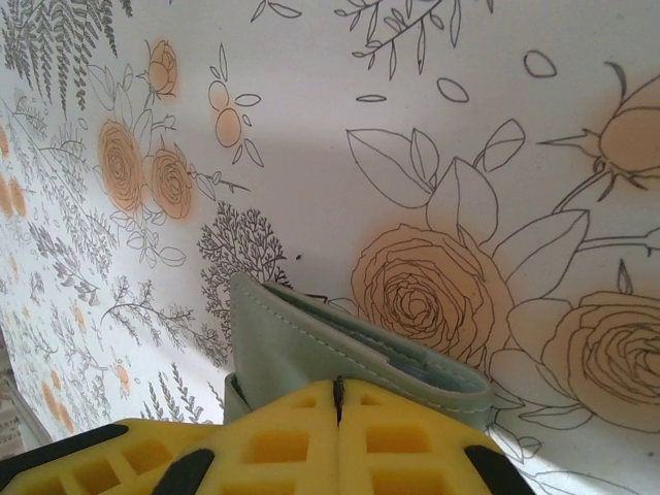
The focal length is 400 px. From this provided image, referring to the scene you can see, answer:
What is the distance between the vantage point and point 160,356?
195mm

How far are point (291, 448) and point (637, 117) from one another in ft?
0.259

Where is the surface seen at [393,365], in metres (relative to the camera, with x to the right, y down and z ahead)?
(0.014, 0.027, 0.090)

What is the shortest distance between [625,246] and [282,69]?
0.281 feet

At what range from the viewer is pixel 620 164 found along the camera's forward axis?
64mm

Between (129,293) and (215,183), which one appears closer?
(215,183)

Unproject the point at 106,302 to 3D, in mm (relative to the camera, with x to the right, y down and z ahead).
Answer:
(-127, 31, 224)

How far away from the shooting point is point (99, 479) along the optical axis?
0.332ft

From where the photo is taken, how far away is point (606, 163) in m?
0.065

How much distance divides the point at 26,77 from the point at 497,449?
0.280 m

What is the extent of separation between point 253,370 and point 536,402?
0.243 ft

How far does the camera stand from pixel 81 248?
0.228 meters

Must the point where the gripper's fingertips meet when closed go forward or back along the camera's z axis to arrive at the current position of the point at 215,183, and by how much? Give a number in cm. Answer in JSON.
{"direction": "forward", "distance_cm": 4.0}

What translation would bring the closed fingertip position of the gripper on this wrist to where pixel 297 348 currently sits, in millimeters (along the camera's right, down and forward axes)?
(-10, -10, 7)

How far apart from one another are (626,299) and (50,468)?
130 mm

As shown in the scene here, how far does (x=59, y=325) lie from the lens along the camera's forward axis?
0.984ft

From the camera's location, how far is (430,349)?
3.73 inches

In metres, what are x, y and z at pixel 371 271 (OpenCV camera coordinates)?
(0.010, 0.006, 0.101)

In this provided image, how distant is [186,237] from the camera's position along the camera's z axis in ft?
0.504

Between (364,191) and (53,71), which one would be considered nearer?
(364,191)

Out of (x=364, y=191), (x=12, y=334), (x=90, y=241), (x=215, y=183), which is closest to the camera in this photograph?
(x=364, y=191)

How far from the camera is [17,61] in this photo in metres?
0.223

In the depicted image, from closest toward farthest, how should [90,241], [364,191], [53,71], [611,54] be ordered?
[611,54] → [364,191] → [53,71] → [90,241]

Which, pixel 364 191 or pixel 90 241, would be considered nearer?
pixel 364 191

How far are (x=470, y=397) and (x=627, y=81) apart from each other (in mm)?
61

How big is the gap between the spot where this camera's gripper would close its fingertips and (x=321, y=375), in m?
0.007

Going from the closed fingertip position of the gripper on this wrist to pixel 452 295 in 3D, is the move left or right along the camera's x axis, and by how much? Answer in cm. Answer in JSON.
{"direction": "right", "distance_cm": 2.5}
